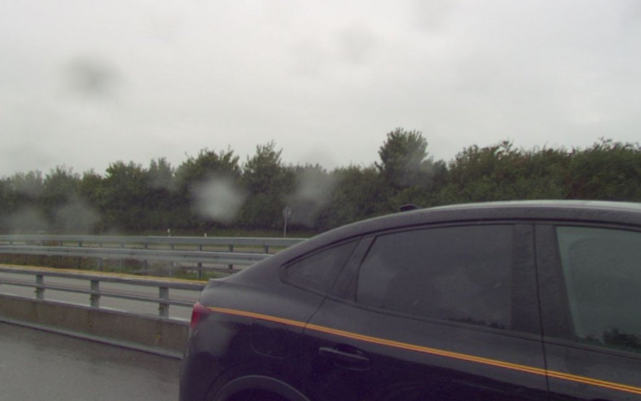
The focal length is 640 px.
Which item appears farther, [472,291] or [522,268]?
[472,291]

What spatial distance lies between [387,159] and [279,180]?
967 centimetres

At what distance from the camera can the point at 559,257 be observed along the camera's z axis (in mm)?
2382

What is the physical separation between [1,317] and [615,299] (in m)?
9.29

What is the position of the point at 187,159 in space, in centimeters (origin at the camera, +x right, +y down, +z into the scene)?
(-1219, -367, 5777)

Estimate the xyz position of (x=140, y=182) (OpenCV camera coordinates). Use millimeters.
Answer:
(-17411, -1650, 60648)

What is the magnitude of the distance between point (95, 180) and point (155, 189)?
38.2ft

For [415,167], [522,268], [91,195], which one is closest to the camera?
[522,268]

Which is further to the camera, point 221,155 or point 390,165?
point 221,155

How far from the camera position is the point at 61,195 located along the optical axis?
6927cm

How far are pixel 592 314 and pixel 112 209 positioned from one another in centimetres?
6309

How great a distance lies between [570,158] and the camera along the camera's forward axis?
134 ft

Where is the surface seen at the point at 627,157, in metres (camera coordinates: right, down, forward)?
(16.77, -2.25, 36.24)

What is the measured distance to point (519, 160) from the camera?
40856 millimetres

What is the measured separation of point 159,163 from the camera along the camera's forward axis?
61.5m

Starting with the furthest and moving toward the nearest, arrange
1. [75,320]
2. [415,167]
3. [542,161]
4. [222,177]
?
[222,177]
[415,167]
[542,161]
[75,320]

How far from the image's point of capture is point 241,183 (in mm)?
53121

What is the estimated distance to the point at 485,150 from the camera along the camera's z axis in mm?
42851

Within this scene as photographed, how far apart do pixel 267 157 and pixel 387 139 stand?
1196 cm

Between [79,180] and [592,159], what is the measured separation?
5578 cm

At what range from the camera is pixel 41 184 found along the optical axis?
2943 inches

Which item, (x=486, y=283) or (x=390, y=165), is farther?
(x=390, y=165)

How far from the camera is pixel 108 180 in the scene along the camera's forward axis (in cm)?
6637
